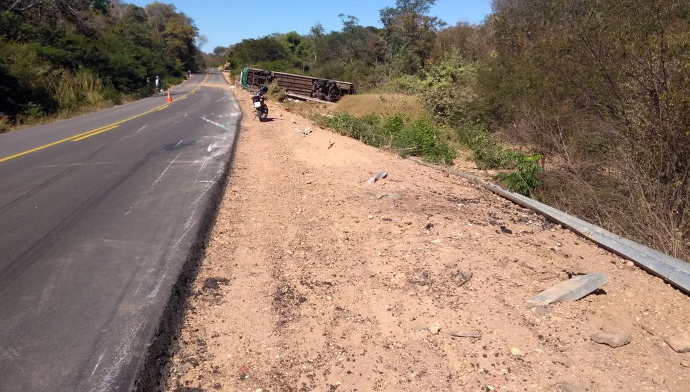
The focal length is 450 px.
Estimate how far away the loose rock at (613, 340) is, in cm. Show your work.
Opposite edges: (590, 338), (630, 339)
True span: about 30.0 cm
Span in pixels = sqrt((630 - 590)^2 + (339 - 338)^2) = 40 px
Distance from the camera = focal length * true span / span in pixels = 450 * 30.0 / 40 = 337.5 cm
